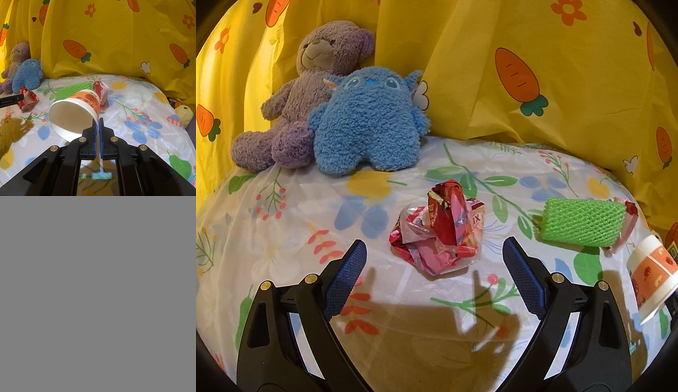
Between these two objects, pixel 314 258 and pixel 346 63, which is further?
pixel 346 63

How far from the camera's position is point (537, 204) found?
24.0cm

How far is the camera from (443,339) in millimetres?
110

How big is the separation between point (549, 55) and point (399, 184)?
381 millimetres

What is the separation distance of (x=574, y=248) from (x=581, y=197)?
0.134 metres

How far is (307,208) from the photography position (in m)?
0.192

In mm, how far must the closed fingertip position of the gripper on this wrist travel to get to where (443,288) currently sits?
53

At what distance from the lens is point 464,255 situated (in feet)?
0.409

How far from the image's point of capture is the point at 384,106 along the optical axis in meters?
0.236

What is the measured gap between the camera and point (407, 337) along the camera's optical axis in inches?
4.32

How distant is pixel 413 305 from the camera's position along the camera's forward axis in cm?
13.2

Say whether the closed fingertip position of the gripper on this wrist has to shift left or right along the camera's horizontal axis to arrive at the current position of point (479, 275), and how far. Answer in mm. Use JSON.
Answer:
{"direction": "right", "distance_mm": 43}

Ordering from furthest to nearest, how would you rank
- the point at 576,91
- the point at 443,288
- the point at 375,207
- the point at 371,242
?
the point at 576,91 > the point at 375,207 > the point at 371,242 > the point at 443,288

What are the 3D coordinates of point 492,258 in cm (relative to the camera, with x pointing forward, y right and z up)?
(17.3, 5.9, -6.8)

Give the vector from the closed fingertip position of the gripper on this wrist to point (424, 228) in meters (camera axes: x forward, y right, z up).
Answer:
(0.004, -0.007, 0.008)

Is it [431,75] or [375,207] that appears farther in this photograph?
[431,75]

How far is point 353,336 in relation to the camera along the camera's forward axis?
102 mm

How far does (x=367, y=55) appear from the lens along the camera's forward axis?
0.306 m

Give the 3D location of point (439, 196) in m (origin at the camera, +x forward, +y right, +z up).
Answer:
(0.135, 0.004, -0.003)

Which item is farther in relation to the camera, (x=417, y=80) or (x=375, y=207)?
(x=417, y=80)

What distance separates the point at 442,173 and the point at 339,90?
8.32 inches

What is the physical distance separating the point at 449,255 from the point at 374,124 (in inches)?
7.84

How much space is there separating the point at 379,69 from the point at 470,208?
0.920ft

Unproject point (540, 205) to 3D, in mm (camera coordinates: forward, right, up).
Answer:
(237, 155, -19)

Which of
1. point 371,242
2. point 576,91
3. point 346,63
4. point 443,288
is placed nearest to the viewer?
point 443,288

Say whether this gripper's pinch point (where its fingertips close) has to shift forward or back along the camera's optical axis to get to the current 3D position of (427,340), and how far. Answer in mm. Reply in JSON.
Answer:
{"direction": "back", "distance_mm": 21}

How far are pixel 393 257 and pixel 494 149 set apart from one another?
261 millimetres
